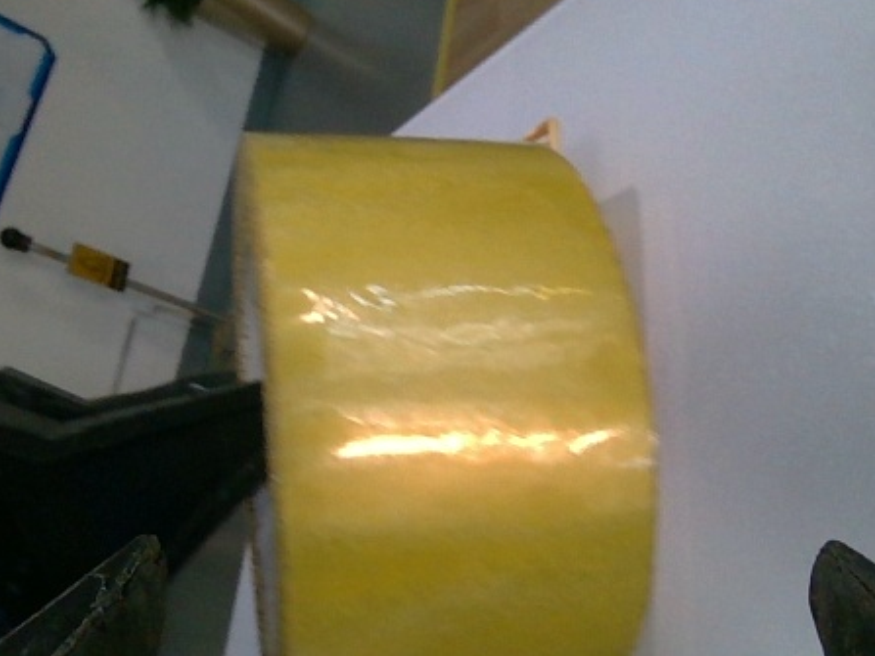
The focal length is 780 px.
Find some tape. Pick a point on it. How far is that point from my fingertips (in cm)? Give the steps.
Where the fingertips would meet: pixel (485, 561), depth ≈ 10.0 cm
Tape: pixel (453, 555), depth ≈ 9.9 cm
Ahead = object depth - fingertip depth = 9.9 - 10.0 = -0.1 cm
Right of the fingertips ≈ -0.4 cm
Down from the fingertips ≈ -0.1 cm
Total distance = sqrt(ahead^2 + right^2 + down^2) = sqrt((-0.1)^2 + (-0.4)^2 + (-0.1)^2) = 0.4 cm
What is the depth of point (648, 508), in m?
0.10
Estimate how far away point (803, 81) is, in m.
0.46
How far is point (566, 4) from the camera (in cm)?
69.5
